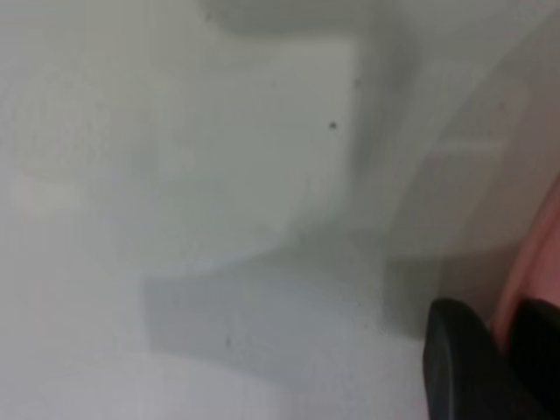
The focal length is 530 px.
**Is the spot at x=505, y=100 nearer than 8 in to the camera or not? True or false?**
true

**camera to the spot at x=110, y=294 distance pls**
137 mm

